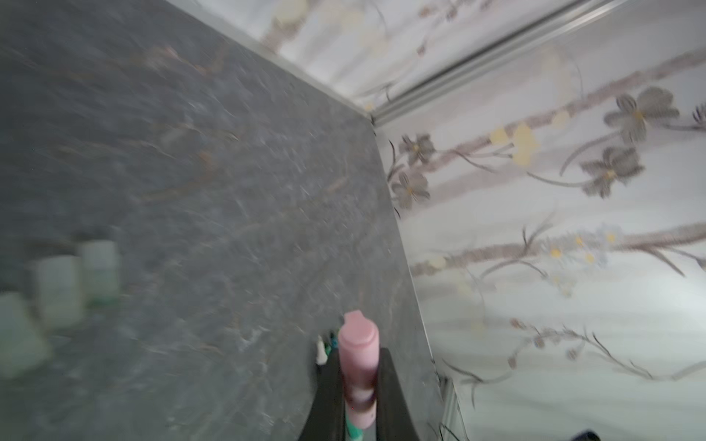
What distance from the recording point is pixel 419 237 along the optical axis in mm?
698

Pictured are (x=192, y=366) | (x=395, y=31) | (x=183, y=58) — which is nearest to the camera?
(x=192, y=366)

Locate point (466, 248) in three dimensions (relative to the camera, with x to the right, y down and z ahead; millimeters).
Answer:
(275, 76, 647)

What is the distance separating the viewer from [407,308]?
557 mm

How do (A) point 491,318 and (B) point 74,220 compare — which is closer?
(B) point 74,220

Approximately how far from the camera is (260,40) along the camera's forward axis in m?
0.358

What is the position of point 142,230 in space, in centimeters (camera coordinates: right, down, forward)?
(-15.6, 0.8, 17.5)

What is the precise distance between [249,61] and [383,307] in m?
0.413

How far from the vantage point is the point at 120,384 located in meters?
0.149

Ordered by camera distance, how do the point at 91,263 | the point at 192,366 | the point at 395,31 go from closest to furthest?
the point at 91,263 < the point at 192,366 < the point at 395,31

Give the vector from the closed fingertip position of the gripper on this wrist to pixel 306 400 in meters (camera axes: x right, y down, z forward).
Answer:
(-0.058, 0.131, 0.168)

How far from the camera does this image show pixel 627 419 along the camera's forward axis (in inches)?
21.28

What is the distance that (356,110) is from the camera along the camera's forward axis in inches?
22.72

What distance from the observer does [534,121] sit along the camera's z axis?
55.4cm

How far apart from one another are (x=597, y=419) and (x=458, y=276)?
412 mm

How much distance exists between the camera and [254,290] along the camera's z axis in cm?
24.0

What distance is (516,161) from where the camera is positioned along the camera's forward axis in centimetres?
57.8

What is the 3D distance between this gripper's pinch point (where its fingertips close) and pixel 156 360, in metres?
0.159

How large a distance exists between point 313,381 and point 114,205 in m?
0.240

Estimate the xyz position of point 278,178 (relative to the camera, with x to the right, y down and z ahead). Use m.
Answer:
(-0.102, -0.045, 0.303)

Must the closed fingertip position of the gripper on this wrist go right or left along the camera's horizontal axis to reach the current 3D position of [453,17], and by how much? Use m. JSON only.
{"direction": "right", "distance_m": 0.171}

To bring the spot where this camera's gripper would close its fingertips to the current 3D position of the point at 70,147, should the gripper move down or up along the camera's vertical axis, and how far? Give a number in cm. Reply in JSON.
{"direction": "up", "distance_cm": 9.2}

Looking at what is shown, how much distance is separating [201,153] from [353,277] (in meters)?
0.262

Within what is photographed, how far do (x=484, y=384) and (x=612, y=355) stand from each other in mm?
288

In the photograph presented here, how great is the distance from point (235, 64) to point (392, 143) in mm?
482

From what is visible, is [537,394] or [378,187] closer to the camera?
[378,187]

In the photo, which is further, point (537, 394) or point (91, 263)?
point (537, 394)
